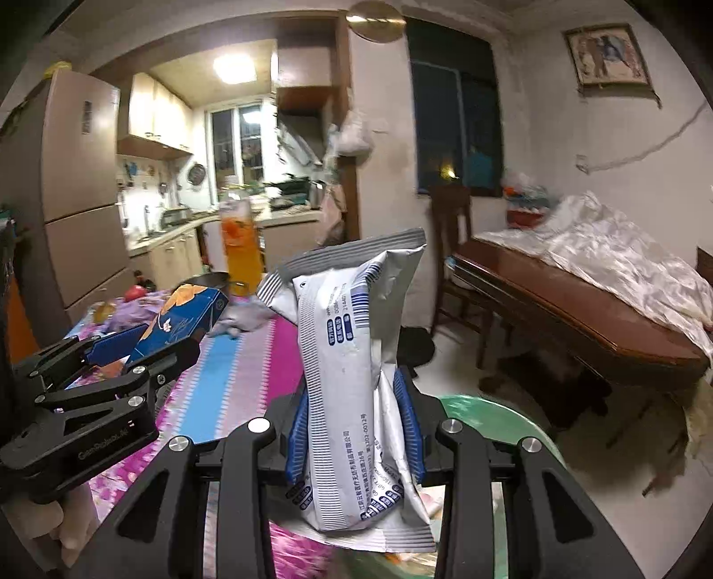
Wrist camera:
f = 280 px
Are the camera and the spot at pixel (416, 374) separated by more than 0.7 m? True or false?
True.
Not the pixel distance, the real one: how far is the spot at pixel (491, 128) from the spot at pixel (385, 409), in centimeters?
Roughly 220.1 cm.
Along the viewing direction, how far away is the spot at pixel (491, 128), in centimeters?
Roughly 153.6 cm.
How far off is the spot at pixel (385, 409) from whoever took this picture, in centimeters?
Roughly 9.4 cm.
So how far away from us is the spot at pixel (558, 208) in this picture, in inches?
Roughly 48.1 in.
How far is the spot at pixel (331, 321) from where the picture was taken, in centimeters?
Roughly 9.8 cm.
